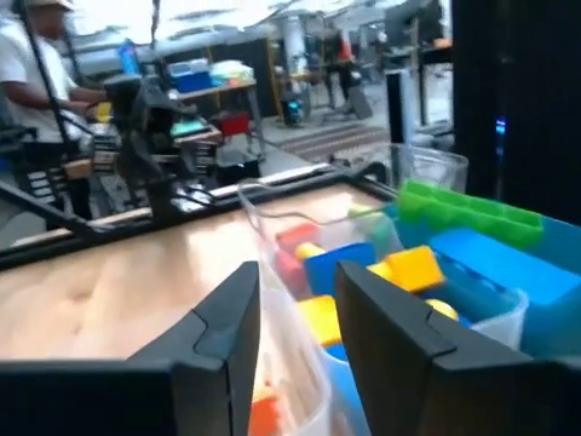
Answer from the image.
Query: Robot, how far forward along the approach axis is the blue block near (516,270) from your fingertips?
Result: Counting only the direction the gripper points, the blue block near (516,270) is ahead of the jaw tips by 16.7 cm.
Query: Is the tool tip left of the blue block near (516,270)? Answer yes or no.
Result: Yes.
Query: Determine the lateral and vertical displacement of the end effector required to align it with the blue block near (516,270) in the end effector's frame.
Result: Aligning the claw with the blue block near (516,270) in the gripper's own frame takes 18.5 cm to the right and 8.5 cm down.
